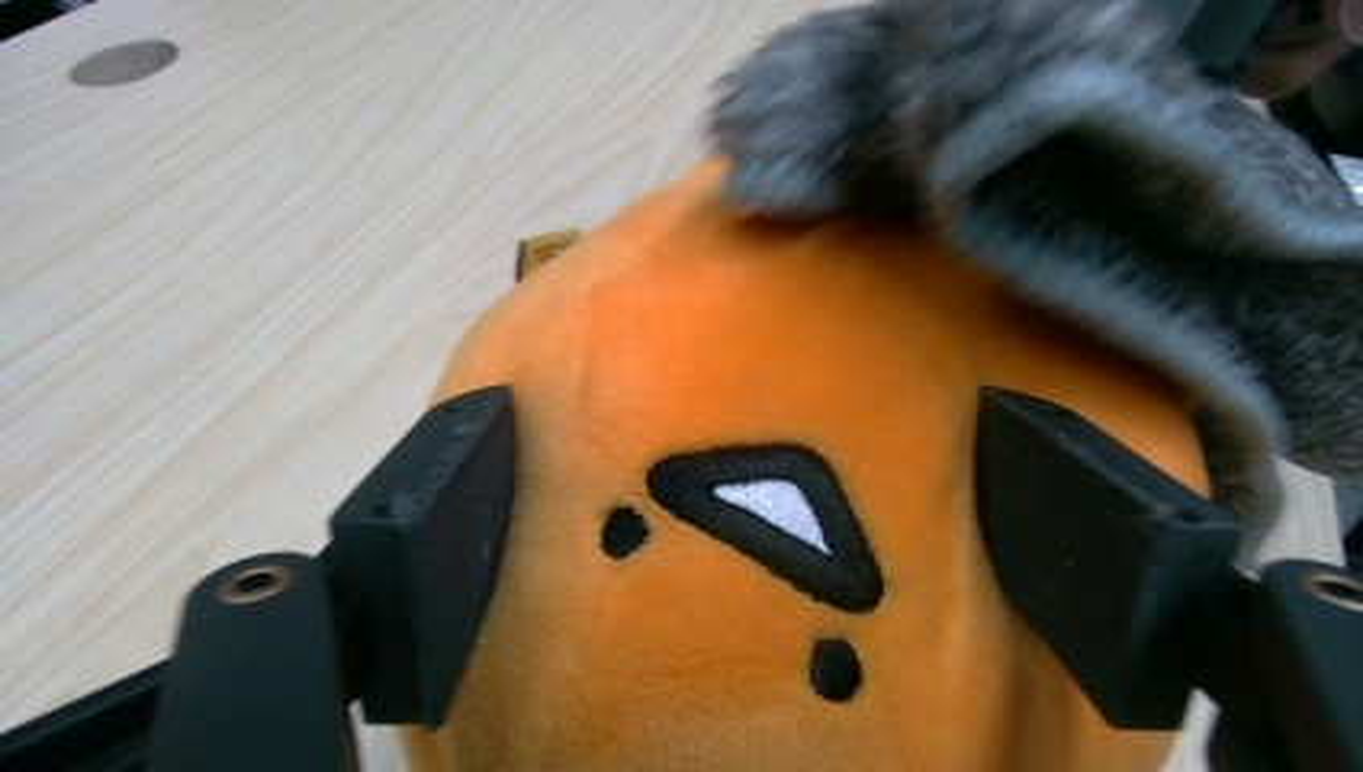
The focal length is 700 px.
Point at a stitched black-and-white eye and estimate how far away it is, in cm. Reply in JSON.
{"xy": [760, 493], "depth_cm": 8.8}
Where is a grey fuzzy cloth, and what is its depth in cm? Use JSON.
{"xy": [1020, 120], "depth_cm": 8.3}
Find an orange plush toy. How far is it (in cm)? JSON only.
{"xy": [750, 619], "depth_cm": 8.5}
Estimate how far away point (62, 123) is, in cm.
31.4
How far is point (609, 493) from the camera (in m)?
0.090
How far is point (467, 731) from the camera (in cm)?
8.6
